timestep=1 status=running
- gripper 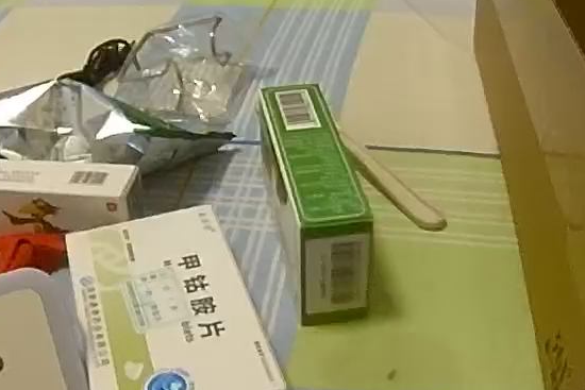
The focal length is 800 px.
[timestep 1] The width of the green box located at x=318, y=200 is 3.3 cm.
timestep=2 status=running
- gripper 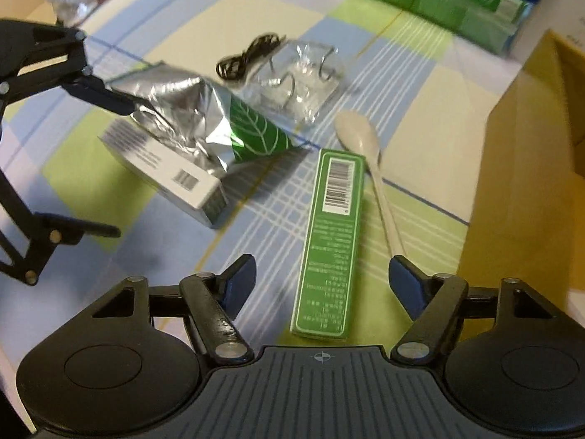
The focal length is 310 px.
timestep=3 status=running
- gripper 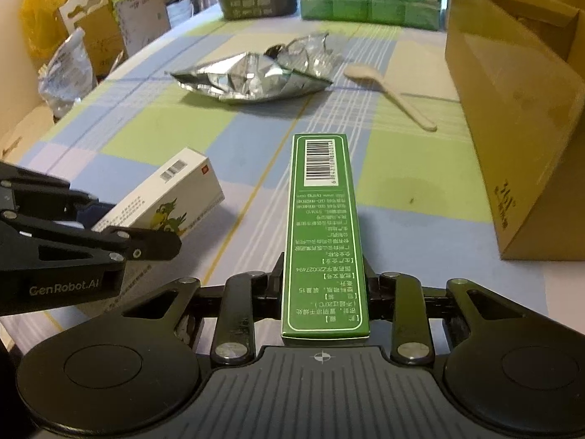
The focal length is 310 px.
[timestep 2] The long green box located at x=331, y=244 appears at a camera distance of 16.9 cm.
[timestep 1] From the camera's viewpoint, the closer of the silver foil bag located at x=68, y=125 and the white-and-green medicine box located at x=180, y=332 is the white-and-green medicine box.
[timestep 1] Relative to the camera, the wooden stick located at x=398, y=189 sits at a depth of 41.2 cm.
